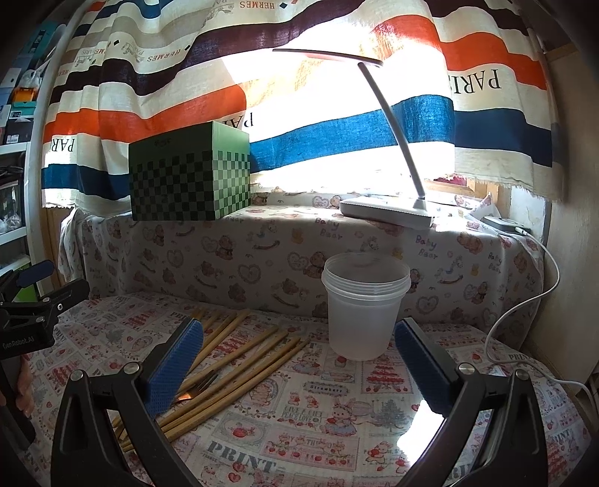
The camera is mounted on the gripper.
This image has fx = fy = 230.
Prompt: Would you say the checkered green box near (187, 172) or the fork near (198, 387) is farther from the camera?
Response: The farther one is the checkered green box.

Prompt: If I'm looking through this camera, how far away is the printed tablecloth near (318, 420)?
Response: I'd estimate 6.3 inches.

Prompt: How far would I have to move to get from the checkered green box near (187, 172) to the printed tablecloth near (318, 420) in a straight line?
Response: I get 12.6 inches.

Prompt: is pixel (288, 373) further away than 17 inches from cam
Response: no

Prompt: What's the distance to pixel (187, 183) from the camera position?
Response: Around 10.8 inches.

